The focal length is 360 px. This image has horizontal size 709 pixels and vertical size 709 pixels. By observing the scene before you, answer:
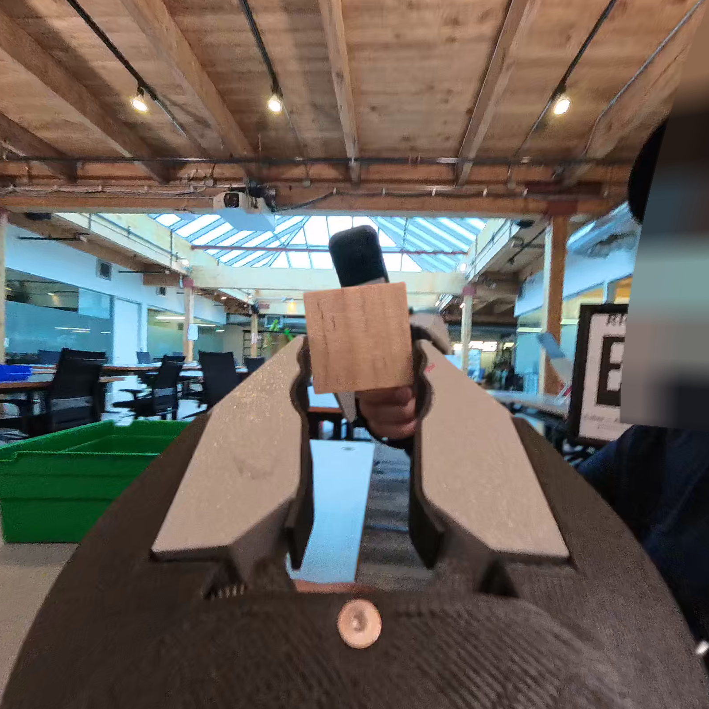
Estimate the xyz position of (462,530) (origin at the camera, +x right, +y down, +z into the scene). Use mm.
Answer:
(20, 33, 64)

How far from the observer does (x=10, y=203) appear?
495.2 cm

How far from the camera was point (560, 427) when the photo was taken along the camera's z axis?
2.15m

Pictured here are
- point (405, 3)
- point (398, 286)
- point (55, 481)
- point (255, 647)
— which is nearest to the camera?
point (255, 647)

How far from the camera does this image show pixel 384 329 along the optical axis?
132 millimetres

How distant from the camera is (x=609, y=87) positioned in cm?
315.1

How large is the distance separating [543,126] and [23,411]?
16.981ft

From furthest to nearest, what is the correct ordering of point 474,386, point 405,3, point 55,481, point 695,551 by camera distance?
point 405,3
point 55,481
point 695,551
point 474,386

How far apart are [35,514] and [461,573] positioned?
496 mm

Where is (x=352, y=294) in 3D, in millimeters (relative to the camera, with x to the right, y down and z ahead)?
(0, -21, 132)

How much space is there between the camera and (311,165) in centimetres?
457.4

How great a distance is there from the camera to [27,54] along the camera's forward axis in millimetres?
3036

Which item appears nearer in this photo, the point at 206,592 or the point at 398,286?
the point at 206,592

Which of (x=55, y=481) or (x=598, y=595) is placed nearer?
(x=598, y=595)

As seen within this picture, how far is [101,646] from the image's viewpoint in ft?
0.16

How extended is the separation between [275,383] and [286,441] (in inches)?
0.99

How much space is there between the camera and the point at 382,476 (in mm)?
3057

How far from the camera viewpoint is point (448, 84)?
3.26 meters

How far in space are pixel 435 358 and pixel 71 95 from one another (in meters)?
4.77

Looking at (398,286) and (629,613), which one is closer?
(629,613)

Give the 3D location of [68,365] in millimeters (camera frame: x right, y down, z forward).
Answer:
(-2112, 89, 2702)

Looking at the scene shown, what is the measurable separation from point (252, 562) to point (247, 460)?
0.86 inches

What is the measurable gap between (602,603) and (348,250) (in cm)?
30.2
